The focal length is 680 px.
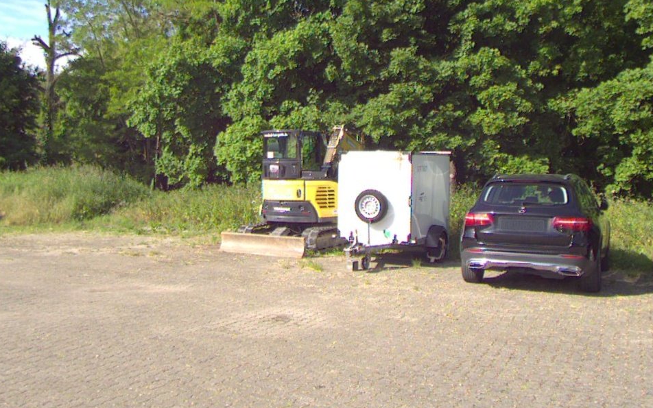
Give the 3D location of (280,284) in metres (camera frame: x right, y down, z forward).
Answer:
(-0.67, 1.08, 9.55)

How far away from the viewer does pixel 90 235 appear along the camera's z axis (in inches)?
586

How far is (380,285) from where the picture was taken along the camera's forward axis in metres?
9.65

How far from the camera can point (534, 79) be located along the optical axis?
23540mm

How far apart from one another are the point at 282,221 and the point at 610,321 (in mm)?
7896

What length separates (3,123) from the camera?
123 feet

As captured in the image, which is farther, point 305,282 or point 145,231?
point 145,231

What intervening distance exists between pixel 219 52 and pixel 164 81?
101 inches

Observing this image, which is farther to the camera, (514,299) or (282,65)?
(282,65)

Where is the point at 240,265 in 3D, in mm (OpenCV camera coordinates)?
(-1441, 982, 11145)

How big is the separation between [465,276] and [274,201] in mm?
5143

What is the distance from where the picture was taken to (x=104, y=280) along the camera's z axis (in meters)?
9.69

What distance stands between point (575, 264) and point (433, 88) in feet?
59.3

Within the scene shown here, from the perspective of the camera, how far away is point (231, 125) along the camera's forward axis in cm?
2553

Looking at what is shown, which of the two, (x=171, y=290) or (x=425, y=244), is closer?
(x=171, y=290)

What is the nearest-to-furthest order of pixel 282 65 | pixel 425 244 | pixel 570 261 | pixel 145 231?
pixel 570 261 < pixel 425 244 < pixel 145 231 < pixel 282 65

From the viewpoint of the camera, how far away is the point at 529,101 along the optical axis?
23260mm

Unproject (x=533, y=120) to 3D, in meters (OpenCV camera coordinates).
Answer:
(6.89, -2.75, 24.04)

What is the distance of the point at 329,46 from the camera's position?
90.3 feet

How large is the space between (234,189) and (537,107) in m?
14.3

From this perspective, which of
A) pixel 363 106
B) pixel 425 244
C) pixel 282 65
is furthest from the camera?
pixel 282 65

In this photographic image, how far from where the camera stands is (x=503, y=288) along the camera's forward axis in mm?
9687

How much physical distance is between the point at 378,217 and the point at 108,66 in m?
24.0
